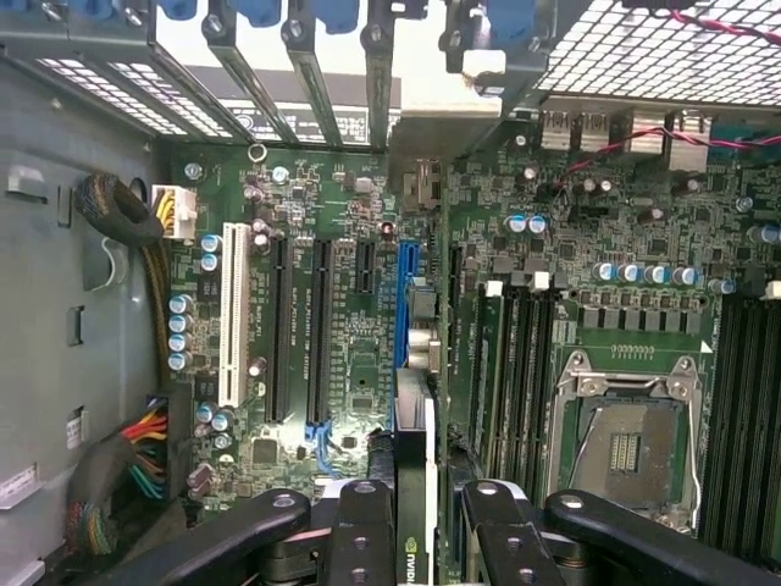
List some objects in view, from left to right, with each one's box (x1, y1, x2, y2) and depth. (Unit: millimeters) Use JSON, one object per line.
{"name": "black power cable bundle", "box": [74, 173, 171, 378], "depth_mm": 168}
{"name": "green computer motherboard", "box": [172, 145, 781, 534], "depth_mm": 238}
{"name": "white PCI slot", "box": [218, 223, 251, 408], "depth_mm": 222}
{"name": "black PCI slot", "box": [265, 238, 293, 422], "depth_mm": 233}
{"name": "black PCI slot", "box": [306, 239, 334, 425], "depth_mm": 227}
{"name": "black RAM slot", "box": [355, 241, 376, 294], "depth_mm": 226}
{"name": "blue PCI slot", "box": [394, 241, 421, 369], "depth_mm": 227}
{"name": "black RAM slot", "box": [448, 247, 464, 374], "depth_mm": 230}
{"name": "black RAM slot", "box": [469, 284, 487, 453], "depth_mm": 238}
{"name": "blue capacitor", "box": [527, 215, 547, 236], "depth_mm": 226}
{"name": "black PCI slot", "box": [698, 295, 781, 564], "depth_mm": 246}

